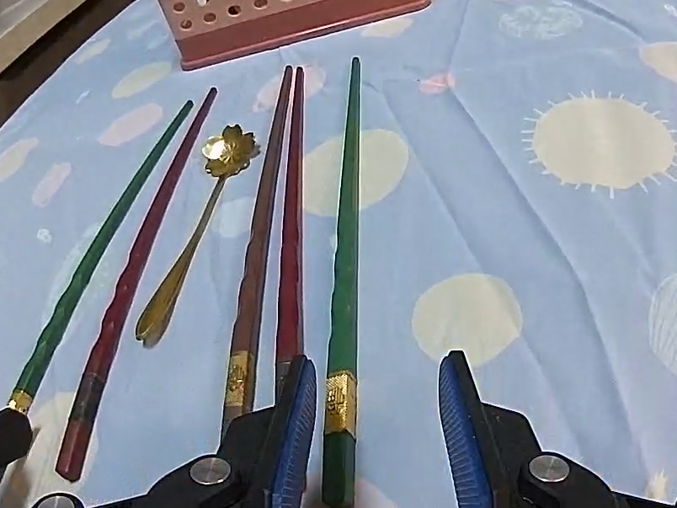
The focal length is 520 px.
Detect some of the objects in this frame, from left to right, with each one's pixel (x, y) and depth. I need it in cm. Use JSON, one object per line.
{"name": "green chopstick", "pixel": [22, 396], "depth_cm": 16.5}
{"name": "dark red chopstick", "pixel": [76, 440], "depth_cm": 14.7}
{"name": "gold flower spoon", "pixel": [226, 154], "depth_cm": 23.6}
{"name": "red chopstick", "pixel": [289, 342], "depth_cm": 16.0}

